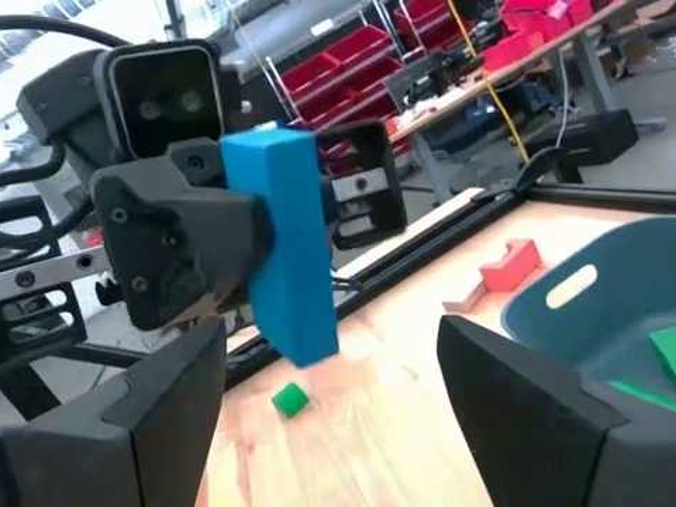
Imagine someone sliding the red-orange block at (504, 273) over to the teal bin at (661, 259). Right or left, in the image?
Right
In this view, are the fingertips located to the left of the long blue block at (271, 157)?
Nope
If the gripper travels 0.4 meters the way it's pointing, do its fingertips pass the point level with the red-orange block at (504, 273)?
Yep
